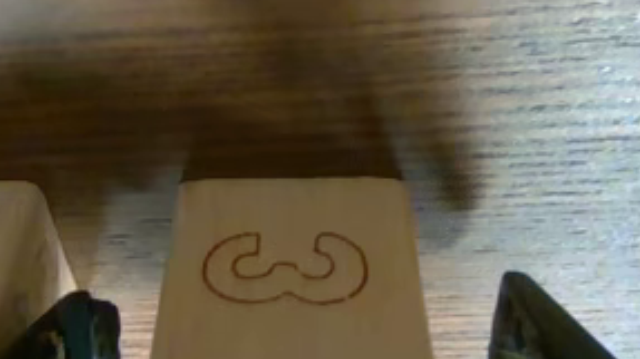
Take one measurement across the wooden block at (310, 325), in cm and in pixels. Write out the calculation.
Actual size ≈ 2.9 cm
Edge pixels: (157, 325), (427, 325)
Size in pixels = 427 − 157 = 270 px
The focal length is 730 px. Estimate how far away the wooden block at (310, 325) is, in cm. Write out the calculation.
Distance from the camera = focal length × actual size ÷ size in pixels = 730 × 2.9 ÷ 270 = 7.8 cm
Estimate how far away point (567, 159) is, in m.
0.092
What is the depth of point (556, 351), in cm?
7.0
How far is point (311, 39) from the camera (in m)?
0.082
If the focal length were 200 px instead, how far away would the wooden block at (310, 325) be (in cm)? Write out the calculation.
Distance from the camera = focal length × actual size ÷ size in pixels = 200 × 2.9 ÷ 270 = 2.1 cm
